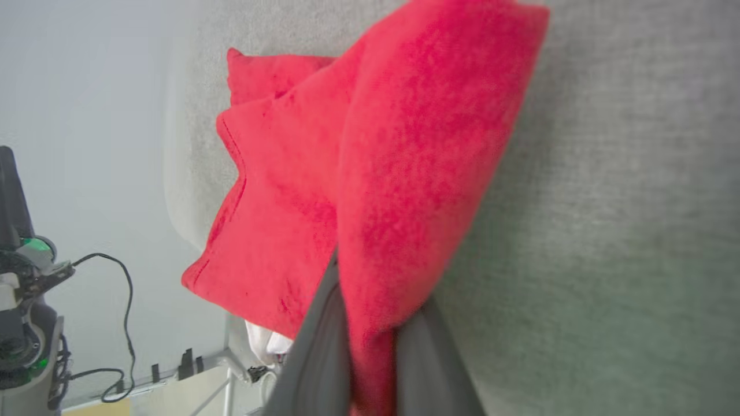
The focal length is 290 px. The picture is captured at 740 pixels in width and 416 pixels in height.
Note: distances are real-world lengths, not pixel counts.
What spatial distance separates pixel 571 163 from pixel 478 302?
0.202ft

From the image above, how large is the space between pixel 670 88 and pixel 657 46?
1.2cm

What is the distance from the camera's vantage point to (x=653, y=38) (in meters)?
0.071

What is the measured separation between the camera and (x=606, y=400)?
0.087m

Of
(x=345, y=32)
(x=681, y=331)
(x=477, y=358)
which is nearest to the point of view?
(x=681, y=331)

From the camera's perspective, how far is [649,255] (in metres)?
0.075

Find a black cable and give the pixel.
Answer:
(125, 321)

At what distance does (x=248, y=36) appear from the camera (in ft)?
0.794

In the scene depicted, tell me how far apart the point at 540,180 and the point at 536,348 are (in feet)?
0.199

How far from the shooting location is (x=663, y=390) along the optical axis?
76 millimetres

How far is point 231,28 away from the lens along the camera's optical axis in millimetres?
273

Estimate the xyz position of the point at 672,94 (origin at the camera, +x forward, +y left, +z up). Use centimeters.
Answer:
(6.9, -7.9, 2.8)

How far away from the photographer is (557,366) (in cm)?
9.6

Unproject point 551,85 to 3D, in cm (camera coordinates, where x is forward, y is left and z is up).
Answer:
(8.8, -5.8, 3.8)

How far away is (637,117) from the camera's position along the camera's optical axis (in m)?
0.075

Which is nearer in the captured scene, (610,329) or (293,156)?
(610,329)

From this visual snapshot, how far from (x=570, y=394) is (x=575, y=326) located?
0.026 meters

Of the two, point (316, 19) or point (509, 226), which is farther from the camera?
point (316, 19)

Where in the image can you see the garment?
[376,144]
